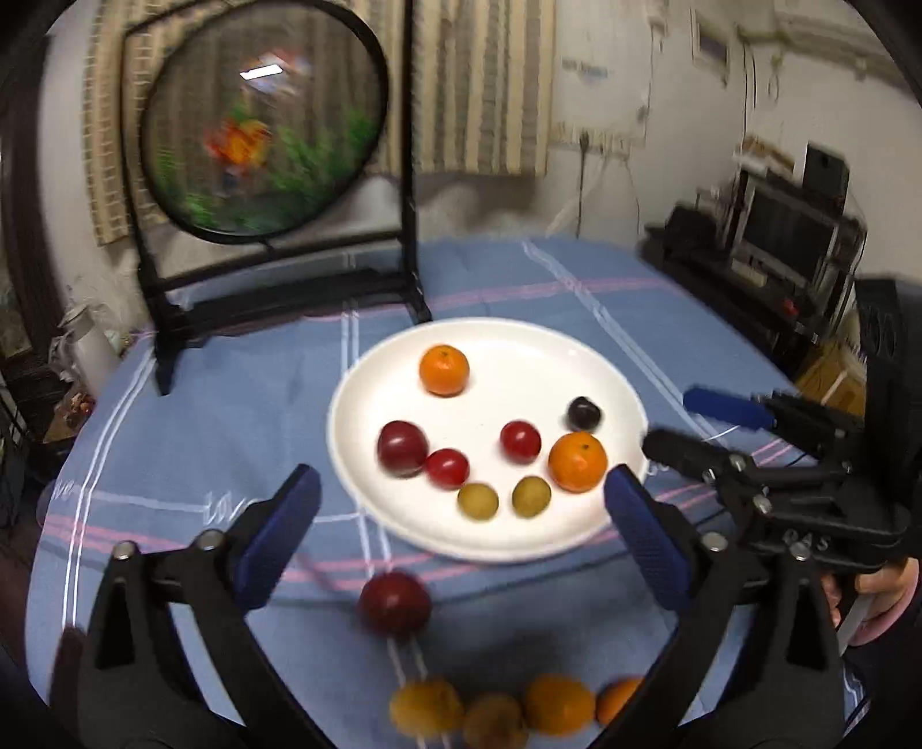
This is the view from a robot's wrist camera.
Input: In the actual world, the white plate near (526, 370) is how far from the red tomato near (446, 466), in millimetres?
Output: 151mm
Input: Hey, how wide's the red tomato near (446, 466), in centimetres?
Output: 3.0cm
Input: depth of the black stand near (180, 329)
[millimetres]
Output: 352mm
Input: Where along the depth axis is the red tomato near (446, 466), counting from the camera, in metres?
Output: 0.232m
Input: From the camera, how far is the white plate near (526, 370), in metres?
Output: 0.347m
